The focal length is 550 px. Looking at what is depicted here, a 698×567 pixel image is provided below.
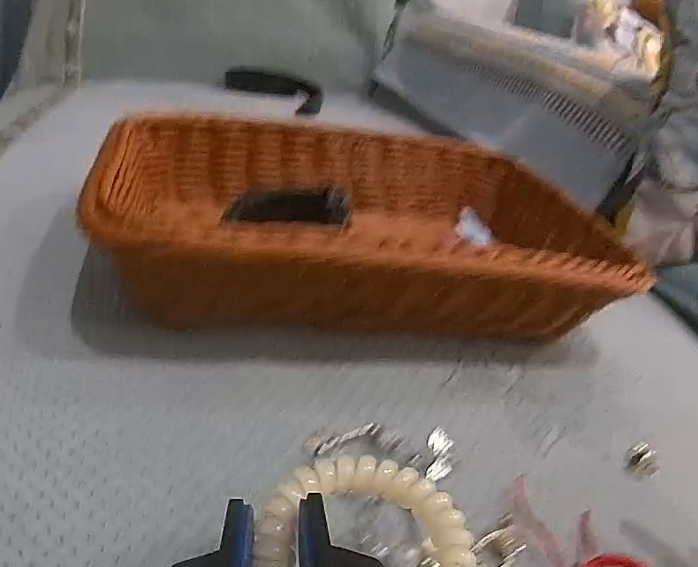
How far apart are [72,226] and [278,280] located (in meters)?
0.178

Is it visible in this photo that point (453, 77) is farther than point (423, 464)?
Yes

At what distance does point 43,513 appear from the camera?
139 millimetres

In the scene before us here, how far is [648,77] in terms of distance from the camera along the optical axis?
0.585 m

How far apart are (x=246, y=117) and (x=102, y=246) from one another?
0.190 m

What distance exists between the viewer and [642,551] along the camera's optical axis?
0.176 m

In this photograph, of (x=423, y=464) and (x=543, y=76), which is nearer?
(x=423, y=464)

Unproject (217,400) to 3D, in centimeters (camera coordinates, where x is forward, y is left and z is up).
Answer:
(20.3, 5.1, -4.5)

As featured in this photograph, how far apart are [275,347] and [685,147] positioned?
0.437 m

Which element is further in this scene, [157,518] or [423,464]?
[423,464]

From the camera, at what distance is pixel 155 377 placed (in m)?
0.207

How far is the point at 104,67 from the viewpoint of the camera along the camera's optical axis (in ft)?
3.116

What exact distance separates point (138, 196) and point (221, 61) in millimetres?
867

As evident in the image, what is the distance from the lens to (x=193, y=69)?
1011 mm

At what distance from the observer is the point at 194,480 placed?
6.56 inches

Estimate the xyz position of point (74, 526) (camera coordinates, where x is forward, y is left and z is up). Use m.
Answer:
(0.139, 0.083, -0.073)

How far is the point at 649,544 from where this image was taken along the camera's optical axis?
0.179m

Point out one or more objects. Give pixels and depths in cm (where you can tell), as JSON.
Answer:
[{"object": "cream spiral bracelet", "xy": [421, 504]}, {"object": "basket", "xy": [351, 292], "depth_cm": 23.3}]
